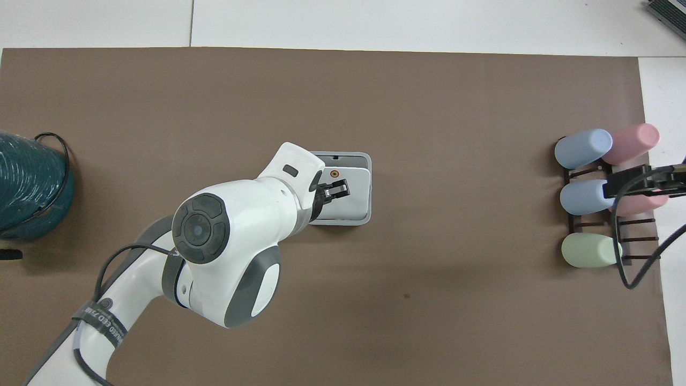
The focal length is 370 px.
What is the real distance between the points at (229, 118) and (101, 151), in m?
0.32
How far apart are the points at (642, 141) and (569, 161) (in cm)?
13.7
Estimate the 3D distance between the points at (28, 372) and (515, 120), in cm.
126.0
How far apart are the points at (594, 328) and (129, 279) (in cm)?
95.3
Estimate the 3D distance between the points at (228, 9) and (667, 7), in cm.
110.4
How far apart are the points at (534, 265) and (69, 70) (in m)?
1.24
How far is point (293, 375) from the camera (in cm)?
82.2
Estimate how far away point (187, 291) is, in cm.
43.5
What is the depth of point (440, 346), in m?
0.84
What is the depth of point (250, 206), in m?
0.40
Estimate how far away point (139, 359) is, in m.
0.82
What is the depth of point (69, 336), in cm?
38.2
